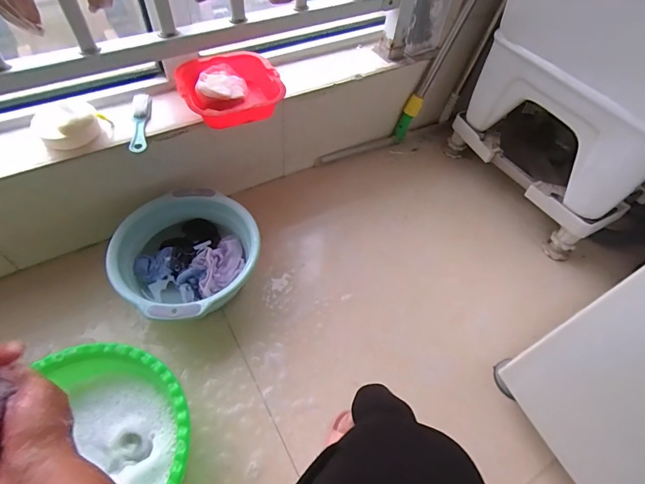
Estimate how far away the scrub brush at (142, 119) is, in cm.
71.4
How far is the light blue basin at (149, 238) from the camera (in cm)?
75.9
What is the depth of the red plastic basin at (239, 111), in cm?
77.3
